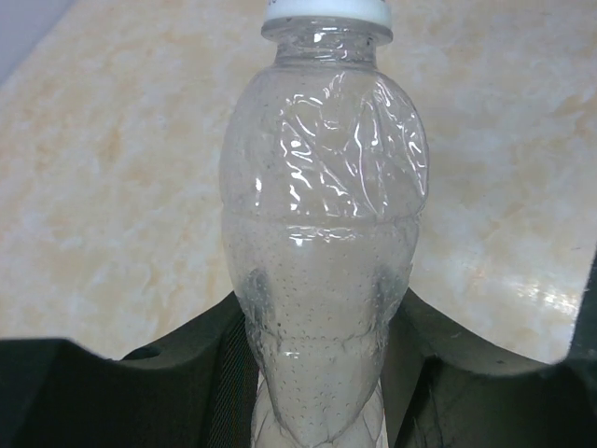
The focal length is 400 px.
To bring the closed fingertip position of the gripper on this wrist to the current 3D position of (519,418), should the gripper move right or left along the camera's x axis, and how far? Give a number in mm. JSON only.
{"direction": "right", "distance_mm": 20}

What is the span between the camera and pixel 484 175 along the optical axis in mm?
301

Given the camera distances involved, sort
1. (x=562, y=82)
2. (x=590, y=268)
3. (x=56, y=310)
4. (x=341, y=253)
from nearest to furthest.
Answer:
(x=341, y=253), (x=590, y=268), (x=562, y=82), (x=56, y=310)

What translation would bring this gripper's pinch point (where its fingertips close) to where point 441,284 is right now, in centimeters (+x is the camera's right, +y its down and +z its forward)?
(9.1, 2.3, 12.7)

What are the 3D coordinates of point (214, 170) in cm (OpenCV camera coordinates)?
(-7.9, -5.0, 38.4)

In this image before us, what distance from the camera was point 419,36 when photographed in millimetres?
380

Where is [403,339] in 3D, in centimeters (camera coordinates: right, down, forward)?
(2.7, 2.9, 10.1)

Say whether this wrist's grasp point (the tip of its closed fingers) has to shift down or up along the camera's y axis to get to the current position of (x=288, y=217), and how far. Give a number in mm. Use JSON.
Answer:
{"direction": "up", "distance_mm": 21}

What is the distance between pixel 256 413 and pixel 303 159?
0.071 m

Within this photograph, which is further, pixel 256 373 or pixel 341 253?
pixel 256 373

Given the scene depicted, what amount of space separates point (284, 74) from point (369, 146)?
2.5 centimetres

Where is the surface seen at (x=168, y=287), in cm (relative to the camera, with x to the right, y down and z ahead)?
(-10.8, 5.3, 34.2)

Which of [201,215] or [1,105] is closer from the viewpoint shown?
[201,215]

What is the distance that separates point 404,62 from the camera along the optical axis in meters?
0.373

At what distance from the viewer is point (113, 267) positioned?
369mm

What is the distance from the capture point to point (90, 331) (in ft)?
1.136

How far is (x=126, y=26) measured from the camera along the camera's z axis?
537 millimetres

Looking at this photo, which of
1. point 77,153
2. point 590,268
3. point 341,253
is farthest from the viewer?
point 77,153

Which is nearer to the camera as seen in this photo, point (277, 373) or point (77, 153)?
point (277, 373)

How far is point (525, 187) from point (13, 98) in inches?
23.93

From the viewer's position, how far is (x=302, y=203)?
8.7cm

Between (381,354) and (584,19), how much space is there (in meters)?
0.390

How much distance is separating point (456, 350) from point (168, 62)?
1.606 feet

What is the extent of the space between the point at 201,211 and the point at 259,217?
288 mm

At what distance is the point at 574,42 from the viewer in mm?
328

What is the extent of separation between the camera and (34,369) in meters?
0.033

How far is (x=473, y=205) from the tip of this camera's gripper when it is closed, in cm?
19.2
